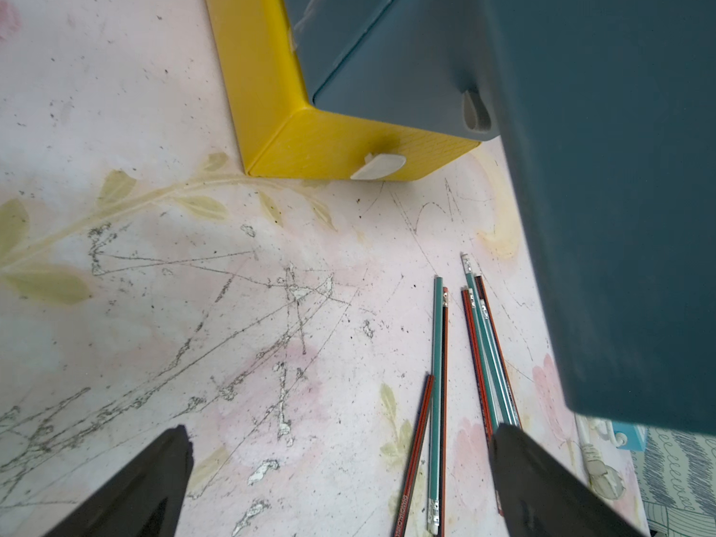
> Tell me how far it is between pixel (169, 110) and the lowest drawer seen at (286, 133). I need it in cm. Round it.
8 centimetres
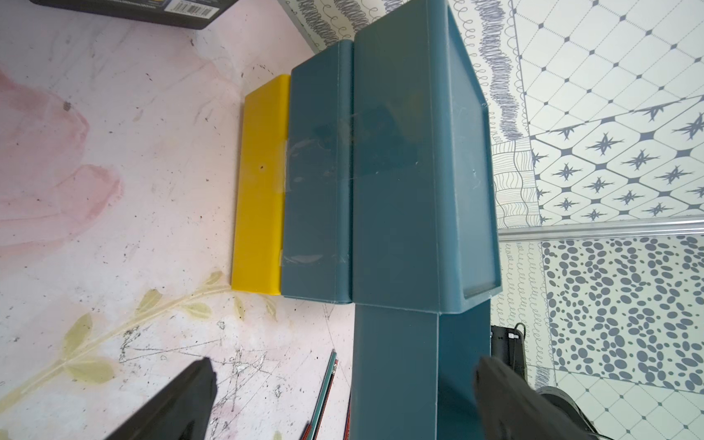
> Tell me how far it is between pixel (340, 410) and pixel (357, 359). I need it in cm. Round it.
28 centimetres
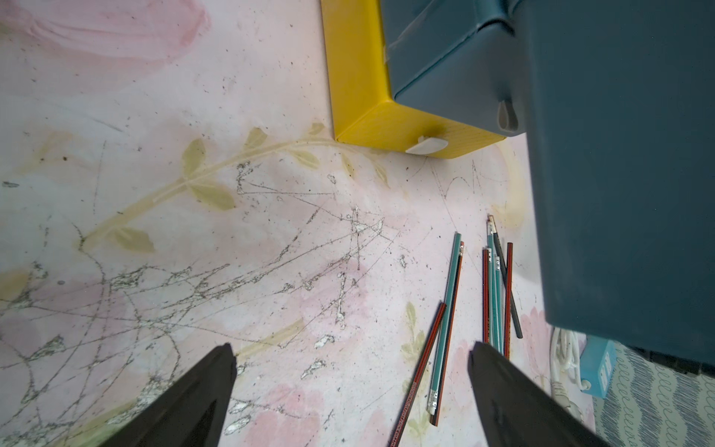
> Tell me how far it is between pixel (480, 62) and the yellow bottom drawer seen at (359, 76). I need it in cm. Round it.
9 centimetres
